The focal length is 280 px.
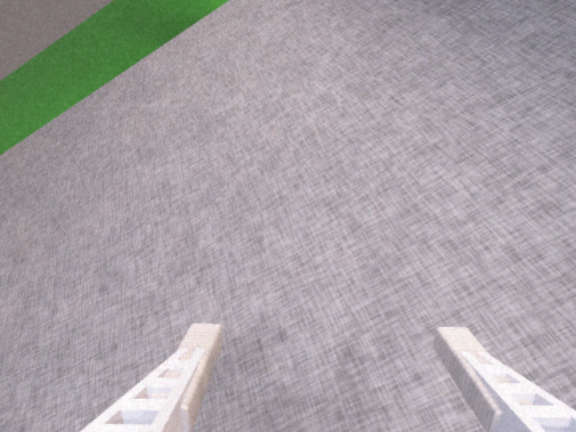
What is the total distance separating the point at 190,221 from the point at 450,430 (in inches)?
10.65

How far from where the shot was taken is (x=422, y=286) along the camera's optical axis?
19.1 centimetres

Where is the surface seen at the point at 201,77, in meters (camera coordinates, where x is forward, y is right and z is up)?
(0.440, -0.132, 0.213)

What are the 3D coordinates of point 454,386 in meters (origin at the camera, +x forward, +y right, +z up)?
(0.161, 0.097, -0.099)

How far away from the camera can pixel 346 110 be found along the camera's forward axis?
29.3 centimetres

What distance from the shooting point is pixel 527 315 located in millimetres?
163

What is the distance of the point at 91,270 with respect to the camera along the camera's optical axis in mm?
330

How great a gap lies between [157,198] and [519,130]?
36.2 centimetres

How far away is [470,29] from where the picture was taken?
0.280 metres

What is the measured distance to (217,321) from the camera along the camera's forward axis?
239mm

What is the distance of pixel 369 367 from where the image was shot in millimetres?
182

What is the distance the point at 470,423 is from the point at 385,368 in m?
0.049

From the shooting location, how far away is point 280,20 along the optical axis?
16.94 inches

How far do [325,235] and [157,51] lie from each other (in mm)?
537

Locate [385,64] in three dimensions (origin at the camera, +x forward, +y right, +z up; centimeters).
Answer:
(30.3, 10.5, 16.3)

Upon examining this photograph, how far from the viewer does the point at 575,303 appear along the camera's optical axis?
157 millimetres
